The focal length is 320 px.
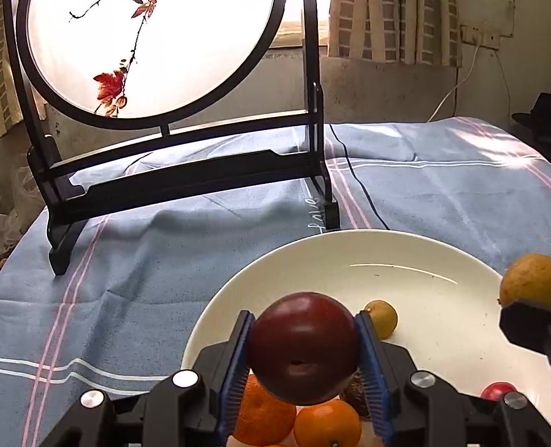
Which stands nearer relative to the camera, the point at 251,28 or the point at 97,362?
the point at 97,362

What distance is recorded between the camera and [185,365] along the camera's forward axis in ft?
0.590

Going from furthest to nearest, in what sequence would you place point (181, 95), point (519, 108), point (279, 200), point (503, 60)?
1. point (519, 108)
2. point (503, 60)
3. point (279, 200)
4. point (181, 95)

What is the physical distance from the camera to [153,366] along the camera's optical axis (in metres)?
0.218

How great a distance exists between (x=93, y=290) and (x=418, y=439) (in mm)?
322

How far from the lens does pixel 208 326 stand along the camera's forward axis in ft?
0.682

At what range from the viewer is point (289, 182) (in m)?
0.428

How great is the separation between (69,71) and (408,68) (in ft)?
3.331

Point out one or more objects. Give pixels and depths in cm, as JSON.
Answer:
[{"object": "plate", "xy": [437, 263], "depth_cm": 24.4}, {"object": "plum", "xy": [304, 354], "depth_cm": 9.1}]

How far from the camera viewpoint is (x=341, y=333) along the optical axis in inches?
3.76

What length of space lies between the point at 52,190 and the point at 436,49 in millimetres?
995

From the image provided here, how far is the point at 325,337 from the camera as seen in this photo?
9.3cm

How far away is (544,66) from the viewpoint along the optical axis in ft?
2.780

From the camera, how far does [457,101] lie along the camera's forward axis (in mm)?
963

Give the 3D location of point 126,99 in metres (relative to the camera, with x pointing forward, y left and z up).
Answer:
(0.300, 0.164, 0.136)

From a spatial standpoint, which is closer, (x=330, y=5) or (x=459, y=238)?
(x=459, y=238)

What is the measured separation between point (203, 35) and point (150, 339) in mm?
298

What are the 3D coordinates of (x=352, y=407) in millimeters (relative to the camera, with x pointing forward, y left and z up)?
(157, -43, -106)
